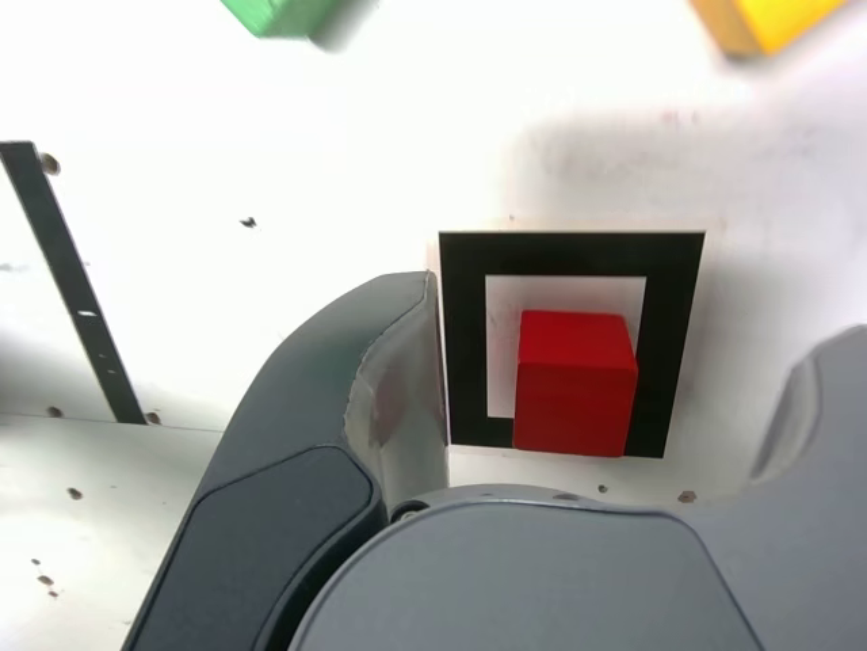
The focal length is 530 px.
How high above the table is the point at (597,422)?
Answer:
1.6 inches
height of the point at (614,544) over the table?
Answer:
6.2 inches
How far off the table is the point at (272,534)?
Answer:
6.2 inches
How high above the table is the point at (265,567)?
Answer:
6.4 inches
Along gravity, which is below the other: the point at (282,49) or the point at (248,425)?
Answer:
The point at (282,49)
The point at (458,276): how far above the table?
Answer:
0.0 inches
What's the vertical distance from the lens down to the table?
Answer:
7.8 inches
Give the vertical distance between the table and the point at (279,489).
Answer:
5.9 inches
